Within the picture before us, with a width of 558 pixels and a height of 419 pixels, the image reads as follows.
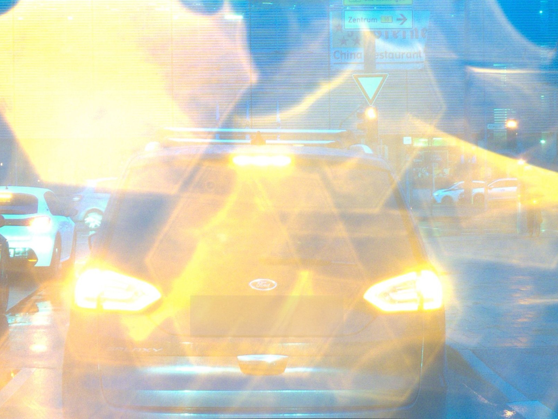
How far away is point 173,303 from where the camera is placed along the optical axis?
16.8 ft

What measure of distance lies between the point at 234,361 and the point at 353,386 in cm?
52

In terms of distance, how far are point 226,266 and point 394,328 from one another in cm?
77

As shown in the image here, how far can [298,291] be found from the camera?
200 inches

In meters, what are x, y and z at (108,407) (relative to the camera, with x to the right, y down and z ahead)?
(-0.72, 0.83, 5.09)

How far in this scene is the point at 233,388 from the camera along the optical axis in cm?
506

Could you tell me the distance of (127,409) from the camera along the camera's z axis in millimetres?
5075

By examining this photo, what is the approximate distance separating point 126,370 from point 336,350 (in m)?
0.90

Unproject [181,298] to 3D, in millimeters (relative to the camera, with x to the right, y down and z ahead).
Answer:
(-412, 371, 5054)

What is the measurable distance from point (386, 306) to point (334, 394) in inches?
17.6

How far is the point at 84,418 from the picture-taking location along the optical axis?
202 inches

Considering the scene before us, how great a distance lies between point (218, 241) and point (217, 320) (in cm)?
34

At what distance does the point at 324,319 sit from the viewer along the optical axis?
5.10m

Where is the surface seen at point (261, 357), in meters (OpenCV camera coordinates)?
(-0.08, 0.62, 5.08)

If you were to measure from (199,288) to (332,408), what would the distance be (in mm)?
757

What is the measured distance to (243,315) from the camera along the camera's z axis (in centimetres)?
516

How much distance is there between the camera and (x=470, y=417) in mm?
5081

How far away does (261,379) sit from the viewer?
5075 mm
